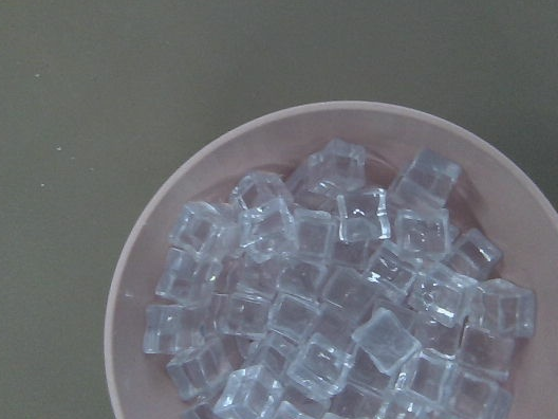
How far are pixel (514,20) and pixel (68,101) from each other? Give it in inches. about 11.0 inches
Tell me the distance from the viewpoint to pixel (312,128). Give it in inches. about 8.6 inches
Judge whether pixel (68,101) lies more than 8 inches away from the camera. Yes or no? yes
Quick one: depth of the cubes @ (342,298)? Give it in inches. about 9.7 inches
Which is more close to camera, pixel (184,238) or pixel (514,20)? pixel (184,238)
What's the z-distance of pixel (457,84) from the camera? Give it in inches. about 11.5 inches
